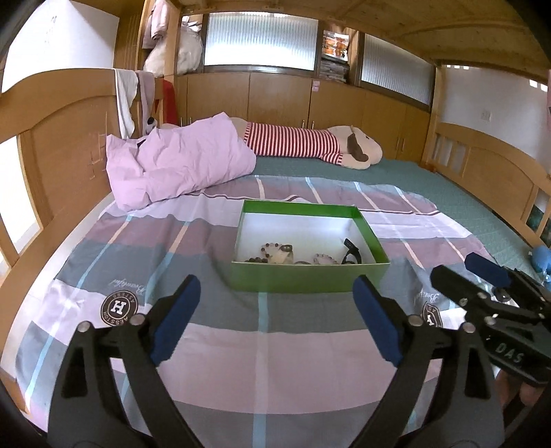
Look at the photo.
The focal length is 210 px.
nearer the camera, point (x=234, y=359) or the green box seen at (x=306, y=280) = Point (x=234, y=359)
the green box seen at (x=306, y=280) → point (x=198, y=375) length = 22.4 cm
depth difference (point (x=225, y=70) farther than point (x=122, y=301)) = 77.1 cm
point (x=198, y=375) observed depth = 20.9 cm
depth gap point (x=196, y=96) vs point (x=226, y=199) = 42.2 cm
point (x=217, y=265) camera depth = 39.3 cm
